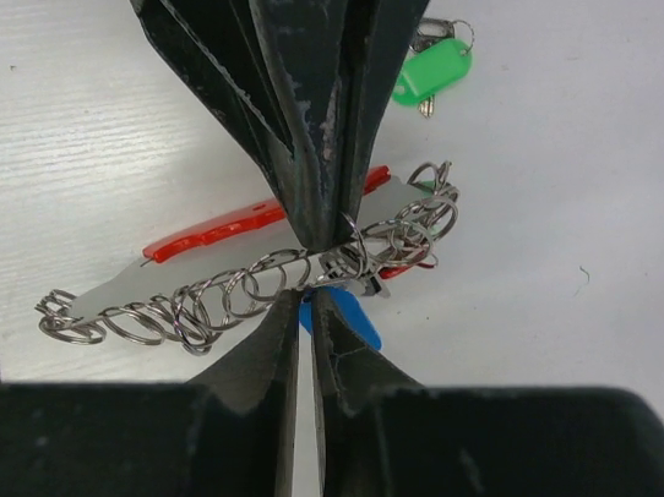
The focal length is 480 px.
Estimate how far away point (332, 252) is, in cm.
14.2
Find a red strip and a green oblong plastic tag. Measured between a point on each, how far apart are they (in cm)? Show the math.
Red strip: at (250, 218), depth ≈ 22.9 cm
Green oblong plastic tag: at (440, 65), depth ≈ 24.6 cm
Offset in the image plane ≈ 12.5 cm
Depth offset = 24.6 - 22.9 = 1.7 cm
Total distance = sqrt(offset in the image plane^2 + depth offset^2) = sqrt(12.5^2 + 1.7^2) = 12.6 cm
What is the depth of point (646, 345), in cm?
27.5
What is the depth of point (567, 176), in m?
0.27
